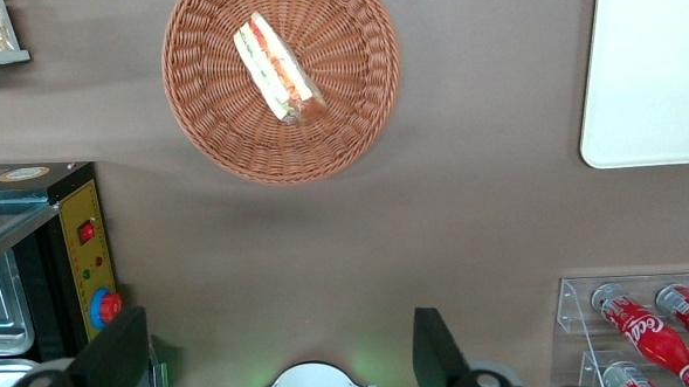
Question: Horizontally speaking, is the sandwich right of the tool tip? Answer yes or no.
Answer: no

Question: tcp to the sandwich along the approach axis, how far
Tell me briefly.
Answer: I'd say 0.373 m.

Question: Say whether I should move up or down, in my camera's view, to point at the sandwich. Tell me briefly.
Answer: Up, in its own frame.

